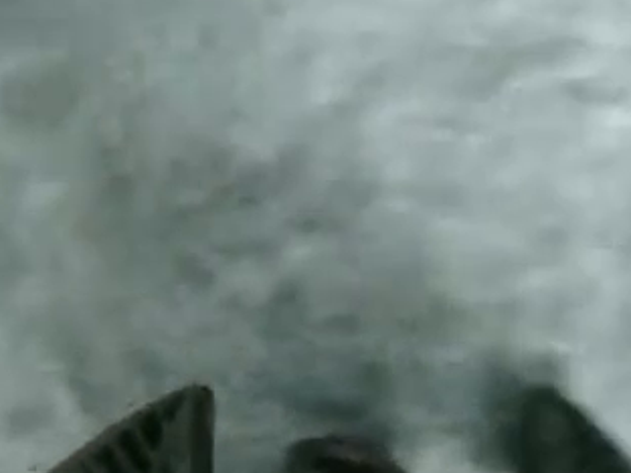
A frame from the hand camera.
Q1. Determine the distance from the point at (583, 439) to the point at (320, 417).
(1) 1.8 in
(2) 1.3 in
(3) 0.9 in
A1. (1)

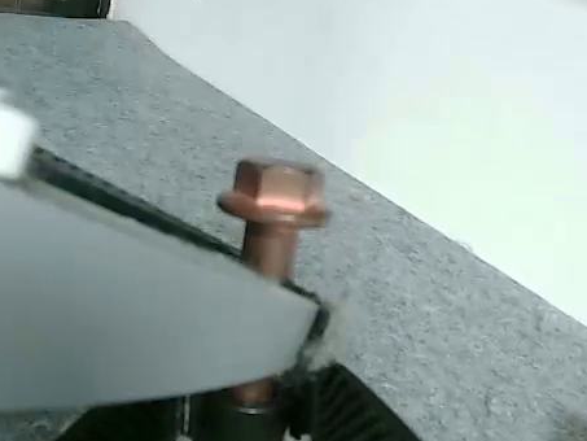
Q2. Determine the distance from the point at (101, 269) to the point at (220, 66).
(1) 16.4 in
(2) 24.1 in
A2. (2)

